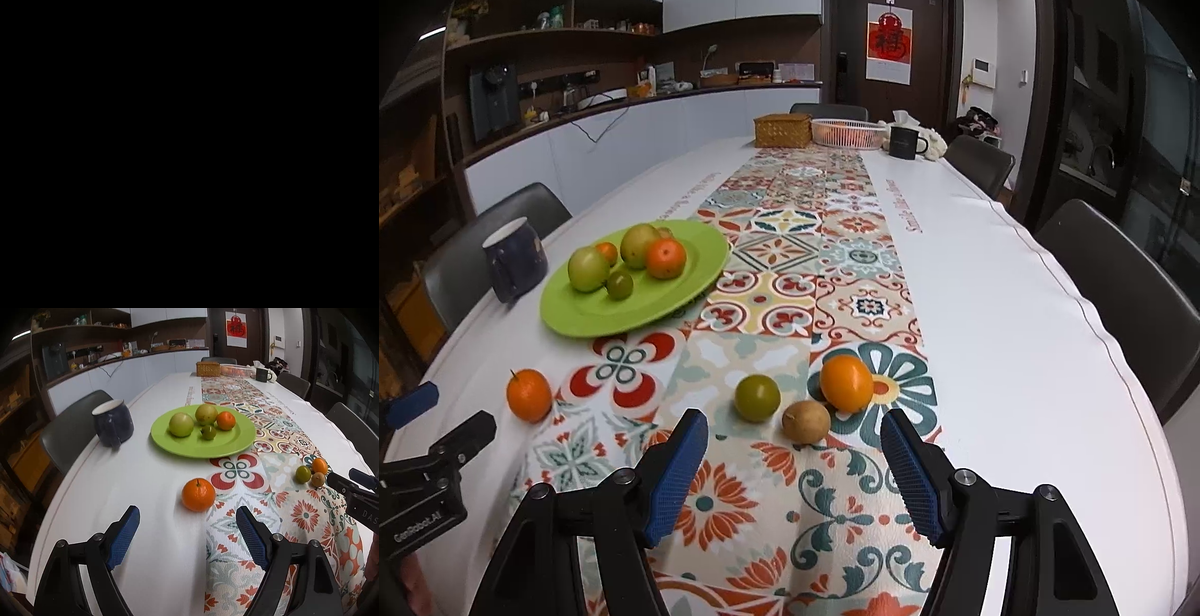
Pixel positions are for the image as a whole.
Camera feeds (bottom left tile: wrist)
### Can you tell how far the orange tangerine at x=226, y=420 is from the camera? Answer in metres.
0.273 m.

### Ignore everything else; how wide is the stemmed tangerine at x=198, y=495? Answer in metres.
The stemmed tangerine at x=198, y=495: about 0.040 m.

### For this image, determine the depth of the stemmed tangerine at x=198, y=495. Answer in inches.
The stemmed tangerine at x=198, y=495 sits about 6.2 in away.

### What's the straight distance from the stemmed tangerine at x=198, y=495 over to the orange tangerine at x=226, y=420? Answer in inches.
7.2 in

